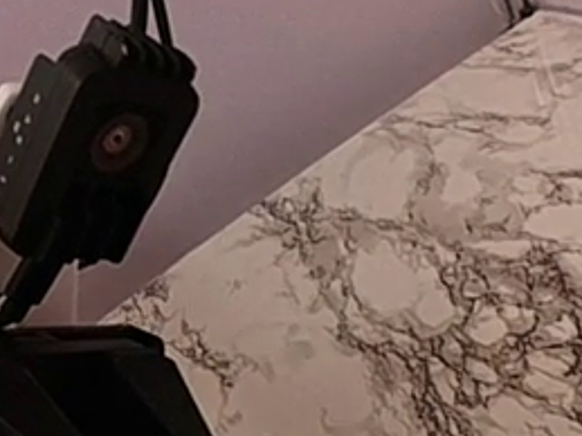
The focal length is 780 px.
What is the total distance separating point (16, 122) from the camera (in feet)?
0.540

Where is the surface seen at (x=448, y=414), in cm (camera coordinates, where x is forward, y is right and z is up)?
(39.9, 8.4, -10.5)

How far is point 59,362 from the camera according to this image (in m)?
0.177

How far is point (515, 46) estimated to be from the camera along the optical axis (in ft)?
2.337

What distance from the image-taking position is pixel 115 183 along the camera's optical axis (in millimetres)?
174

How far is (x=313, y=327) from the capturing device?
20.07 inches

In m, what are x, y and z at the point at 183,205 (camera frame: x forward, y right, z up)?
(0.722, -0.101, 0.012)

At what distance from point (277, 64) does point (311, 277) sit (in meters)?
0.255

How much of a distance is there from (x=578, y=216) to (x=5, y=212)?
39.9cm

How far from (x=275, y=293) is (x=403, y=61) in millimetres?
342

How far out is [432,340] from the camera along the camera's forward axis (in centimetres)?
45.0

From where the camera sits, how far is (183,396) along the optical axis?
7.33 inches

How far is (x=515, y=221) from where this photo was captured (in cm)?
50.3

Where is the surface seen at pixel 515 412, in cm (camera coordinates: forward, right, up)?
(37.9, 11.6, -10.0)

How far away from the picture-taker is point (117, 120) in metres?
0.165
